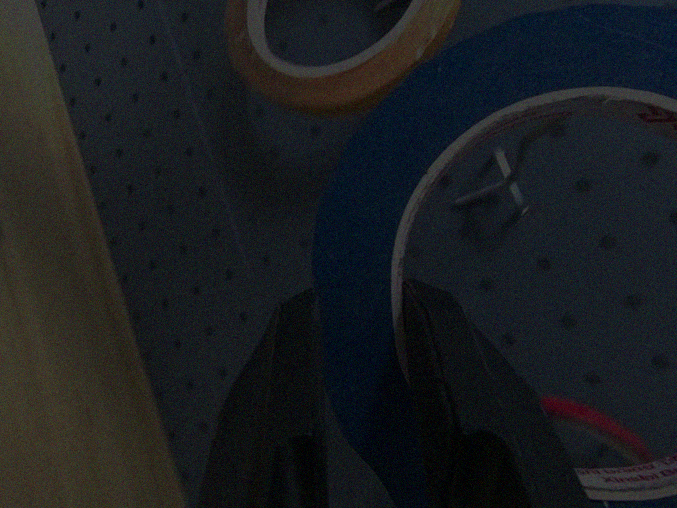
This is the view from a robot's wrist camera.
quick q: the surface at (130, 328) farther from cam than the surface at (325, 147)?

Yes.

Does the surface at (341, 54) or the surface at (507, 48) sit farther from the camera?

The surface at (341, 54).

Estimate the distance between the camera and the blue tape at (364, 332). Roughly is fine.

100 mm.

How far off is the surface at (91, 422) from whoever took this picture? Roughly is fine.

238 mm.

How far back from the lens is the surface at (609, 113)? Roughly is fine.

104 mm.

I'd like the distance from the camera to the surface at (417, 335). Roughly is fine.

88 mm.

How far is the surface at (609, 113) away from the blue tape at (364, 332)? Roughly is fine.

72 mm.

